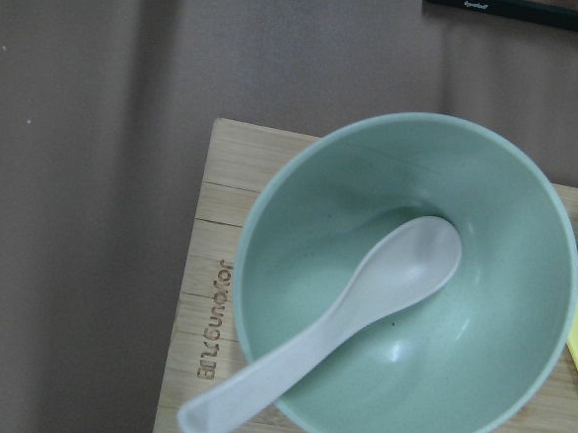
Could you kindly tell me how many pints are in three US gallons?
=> 24 pints
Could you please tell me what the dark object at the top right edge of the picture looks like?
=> A black bar-shaped object with small light lettering
Tell me the distance from the viewpoint to the white spoon seen at (348, 319).
=> approx. 192 mm
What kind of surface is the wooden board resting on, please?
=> A plain grey-brown surface
Checking: how far is pixel (246, 19) from my camera right now?
=> approx. 299 mm
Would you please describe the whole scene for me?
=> A pale green bowl with a white spoon in it sits on a light wooden board with lettering on it. The board rests on a grey-brown surface. Part of a black object shows at the top right, and a bit of something yellow is visible at the right edge.
How far back from the lens is pixel (469, 16)?
=> approx. 310 mm
is pixel (330, 115) nearer to camera compared to pixel (440, 285)
True or false?
=> false
